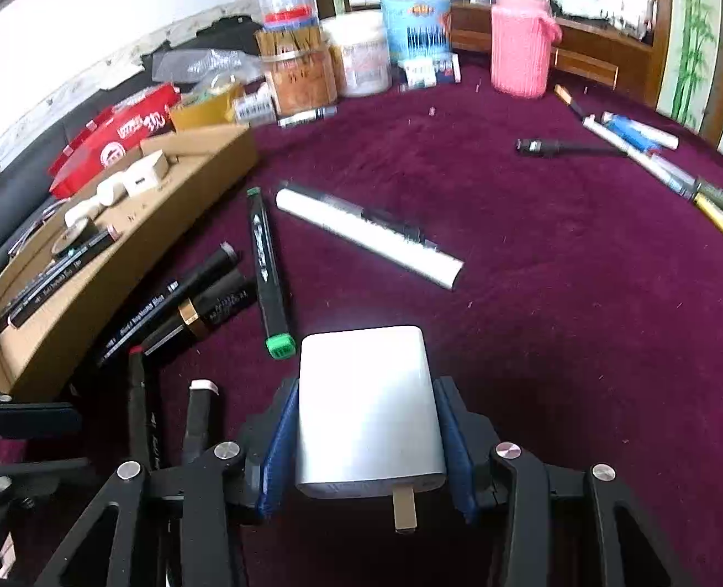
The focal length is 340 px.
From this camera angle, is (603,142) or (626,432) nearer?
(626,432)

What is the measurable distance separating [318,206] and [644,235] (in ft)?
0.793

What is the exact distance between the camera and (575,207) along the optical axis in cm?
20.9

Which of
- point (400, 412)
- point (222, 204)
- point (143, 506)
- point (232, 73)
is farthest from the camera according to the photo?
point (232, 73)

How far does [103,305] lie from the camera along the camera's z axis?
16.9cm

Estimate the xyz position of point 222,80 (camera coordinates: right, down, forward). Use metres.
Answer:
(-0.468, -0.722, 0.912)

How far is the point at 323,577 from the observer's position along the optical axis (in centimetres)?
9.7

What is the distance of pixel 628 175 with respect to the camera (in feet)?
0.759

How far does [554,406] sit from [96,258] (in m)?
0.337

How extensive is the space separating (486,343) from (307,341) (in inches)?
3.43

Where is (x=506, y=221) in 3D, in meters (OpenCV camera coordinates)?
(0.095, -0.048, 0.205)

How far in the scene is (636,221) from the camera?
0.195m

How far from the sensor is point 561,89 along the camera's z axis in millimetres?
358

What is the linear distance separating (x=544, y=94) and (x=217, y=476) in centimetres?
51.8

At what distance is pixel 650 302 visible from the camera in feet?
0.496

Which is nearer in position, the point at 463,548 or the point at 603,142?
the point at 463,548

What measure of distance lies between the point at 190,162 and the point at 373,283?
0.889 feet

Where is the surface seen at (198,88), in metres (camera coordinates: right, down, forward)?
(-0.568, -0.720, 0.926)

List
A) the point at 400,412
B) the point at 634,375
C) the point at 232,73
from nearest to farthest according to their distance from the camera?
the point at 400,412 → the point at 634,375 → the point at 232,73

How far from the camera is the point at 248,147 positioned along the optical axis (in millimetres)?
268

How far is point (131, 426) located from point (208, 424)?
0.153ft

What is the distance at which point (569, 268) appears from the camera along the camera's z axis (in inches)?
6.91

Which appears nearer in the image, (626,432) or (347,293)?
(626,432)
